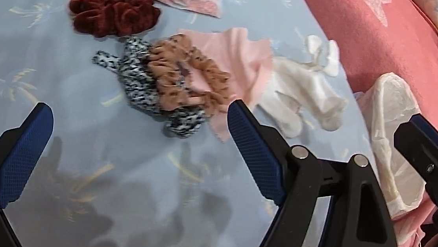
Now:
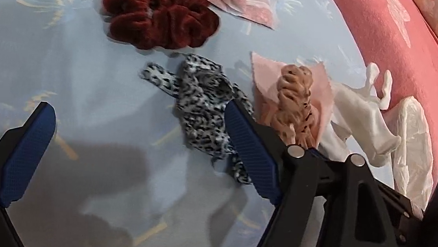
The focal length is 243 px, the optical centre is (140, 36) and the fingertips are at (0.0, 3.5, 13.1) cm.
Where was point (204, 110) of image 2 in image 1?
[139, 75]
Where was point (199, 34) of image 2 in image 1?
[138, 22]
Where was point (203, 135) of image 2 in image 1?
[138, 94]
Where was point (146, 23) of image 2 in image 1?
[97, 16]
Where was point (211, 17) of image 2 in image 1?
[150, 9]
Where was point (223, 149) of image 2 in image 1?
[157, 105]
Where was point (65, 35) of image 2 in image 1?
[43, 31]
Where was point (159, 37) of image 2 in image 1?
[107, 26]
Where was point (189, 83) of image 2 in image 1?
[128, 56]
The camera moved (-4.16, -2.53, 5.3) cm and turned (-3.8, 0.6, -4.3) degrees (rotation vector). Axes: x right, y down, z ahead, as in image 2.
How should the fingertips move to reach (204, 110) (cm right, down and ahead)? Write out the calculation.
Same point in image 1: (139, 75)
Lens distortion: small
With the camera's turn undone = (139, 75) rotated by (3.8, -0.6, 4.3) degrees = (134, 58)
Shift in x = 134 − 204 = -70 px
Pixels from centre = 134 − 140 = -6 px
Depth = (focal length × move right − pixels from centre × move ahead) / shift = (243 × (-4.16) − (-6) × 5.3) / (-70) = (-1010.88 − (-31.8)) / (-70) = -979.08 / (-70) = 14.0 cm
Right of the camera ≈ 3.9 cm
Down from the camera ≈ 4.5 cm
From the fingertips = (right, down, depth) − fingertips = (3.9, 4.5, 14.0) − (0.0, 3.5, 13.1) = (3.9, 1.0, 0.9) cm
Between the fingers? maybe
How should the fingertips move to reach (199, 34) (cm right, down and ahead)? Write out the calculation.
Same point in image 1: (138, 22)
Lens distortion: small
With the camera's turn undone = (138, 22) rotated by (3.8, -0.6, 4.3) degrees = (137, 6)
Shift in x = 137 − 199 = -62 px
Pixels from centre = 137 − 140 = -3 px
Depth = (focal length × move right − pixels from centre × move ahead) / shift = (243 × (-4.16) − (-3) × 5.3) / (-62) = (-1010.88 − (-15.9)) / (-62) = -994.98 / (-62) = 16.0 cm
Right of the camera = (x − centre x) × depth / focal length = (199 − 140) × 16.0 / 243 = 3.9 cm
Down from the camera = (y − centre y) × depth / focal length = (34 − 36) × 16.0 / 243 = -0.1 cm
From the fingertips = (right, down, depth) − fingertips = (3.9, -0.1, 16.0) − (0.0, 3.5, 13.1) = (3.9, -3.6, 2.9) cm
Between the fingers? no
